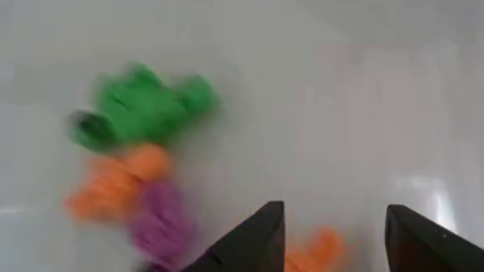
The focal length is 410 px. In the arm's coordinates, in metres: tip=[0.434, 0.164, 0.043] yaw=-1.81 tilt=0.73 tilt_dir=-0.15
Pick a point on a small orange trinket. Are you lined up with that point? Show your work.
Small orange trinket: at (307, 265)
Spot straight below the gripper: (334, 240)
Gap right in the picture ≈ -0.008 m
Gap up in the picture ≈ -0.008 m
Picture right, in the arm's axes = (cos(yaw), sin(yaw)) = (cos(-1.81), sin(-1.81)) = (-0.237, -0.972)
Picture up, in the arm's axes = (-sin(yaw), cos(yaw)) = (0.972, -0.237)
Move = gap right * picture right + gap up * picture up = -0.008 * (-0.237, -0.972) + (-0.008) * (0.972, -0.237) = (-0.006, 0.010) m
Goal = tip + move = (0.434, 0.164) + (-0.006, 0.010) = (0.428, 0.174) m
Length of the move = sqrt((-0.006)^2 + 0.010^2) = 0.012 m
Lined up (within 0.02 m)? 0.012 < 0.02, so yes
